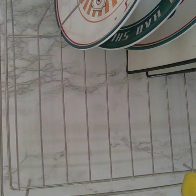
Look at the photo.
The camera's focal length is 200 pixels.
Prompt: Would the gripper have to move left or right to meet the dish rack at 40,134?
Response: left

